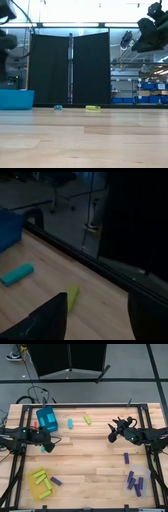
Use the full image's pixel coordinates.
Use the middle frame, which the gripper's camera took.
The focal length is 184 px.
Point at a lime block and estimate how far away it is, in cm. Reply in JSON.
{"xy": [72, 296], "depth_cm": 36.4}
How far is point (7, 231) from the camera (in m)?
0.478
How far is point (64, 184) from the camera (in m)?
2.822
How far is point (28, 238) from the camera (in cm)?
55.6
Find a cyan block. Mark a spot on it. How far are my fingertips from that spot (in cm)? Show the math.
Where the fingertips would meet: at (99, 299), depth ≈ 10.9 cm
Cyan block: at (17, 274), depth ≈ 40.2 cm
Ahead = object depth - fingertip depth = 40.2 - 10.9 = 29.3 cm
Right of the fingertips ≈ -15.2 cm
Down from the fingertips ≈ -0.5 cm
Total distance = √(ahead² + right² + down²) = √(29.3² + (-15.2)² + (-0.5)²) = 33.0 cm
